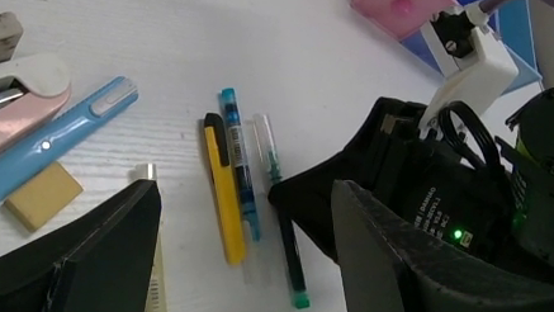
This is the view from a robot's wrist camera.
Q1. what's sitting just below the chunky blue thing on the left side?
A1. a small tan block

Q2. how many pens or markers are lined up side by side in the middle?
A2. there are three of them.

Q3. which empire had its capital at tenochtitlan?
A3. the aztec empire

Q4. Please work out how wide the tan eraser at pixel column 42, row 194 is. Roughly is fine. Say it as you would aloud.
A4. one inch

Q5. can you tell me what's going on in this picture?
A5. a black robot gripper is over a white table with a yellow marker, some pens, a tan block and other stationery on it.

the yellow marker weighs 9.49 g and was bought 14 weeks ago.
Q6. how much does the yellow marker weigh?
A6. 9.49 g

